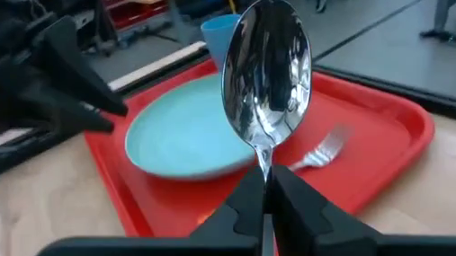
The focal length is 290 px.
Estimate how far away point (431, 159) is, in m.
0.300
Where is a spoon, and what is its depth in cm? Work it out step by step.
Pixel: (265, 85)
Endpoints: (222, 91), (310, 91)
Size in pixels = 310 - 222 = 88 px
Real size ~ 3.4 cm
Depth = focal length * real size / size in pixels = 290 * 3.4 / 88 = 11.2 cm
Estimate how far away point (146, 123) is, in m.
0.432
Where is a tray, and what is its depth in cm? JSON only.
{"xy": [164, 207], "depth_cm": 33.0}
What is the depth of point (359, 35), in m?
2.732
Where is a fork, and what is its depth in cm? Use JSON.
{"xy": [317, 158], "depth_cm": 33.3}
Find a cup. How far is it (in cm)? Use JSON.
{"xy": [218, 28], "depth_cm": 54.5}
